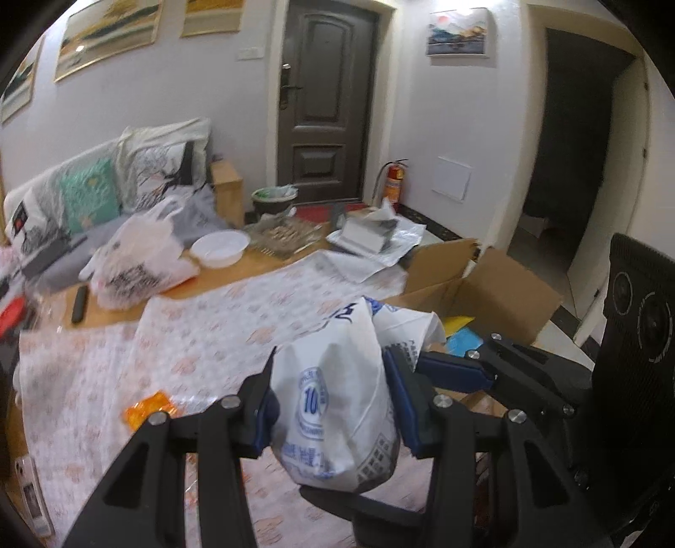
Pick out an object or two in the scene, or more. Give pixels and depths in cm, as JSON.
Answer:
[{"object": "white snack bag", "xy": [337, 404], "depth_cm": 8.0}, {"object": "open box", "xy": [497, 291], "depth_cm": 33.5}]

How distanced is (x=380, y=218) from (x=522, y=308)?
0.36 m

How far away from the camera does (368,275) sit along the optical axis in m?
0.54

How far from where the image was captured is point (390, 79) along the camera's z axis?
163.1cm

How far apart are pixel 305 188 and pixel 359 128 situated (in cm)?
75.9

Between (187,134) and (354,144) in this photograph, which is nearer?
(187,134)

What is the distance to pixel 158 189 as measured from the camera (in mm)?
1152

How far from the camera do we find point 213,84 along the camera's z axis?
3.743 ft

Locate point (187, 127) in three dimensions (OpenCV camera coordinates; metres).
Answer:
(-0.910, -0.965, 1.158)

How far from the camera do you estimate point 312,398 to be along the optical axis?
0.08 metres

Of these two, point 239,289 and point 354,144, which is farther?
point 354,144

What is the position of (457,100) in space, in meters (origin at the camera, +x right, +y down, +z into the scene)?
(0.861, -1.317, 1.344)

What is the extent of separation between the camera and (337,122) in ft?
6.29

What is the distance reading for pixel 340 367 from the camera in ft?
0.29

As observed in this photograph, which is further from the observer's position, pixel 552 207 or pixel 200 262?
pixel 552 207

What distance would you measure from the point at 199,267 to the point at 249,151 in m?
1.38

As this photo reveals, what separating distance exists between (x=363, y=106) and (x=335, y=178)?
2.457 feet

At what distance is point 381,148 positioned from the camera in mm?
2028
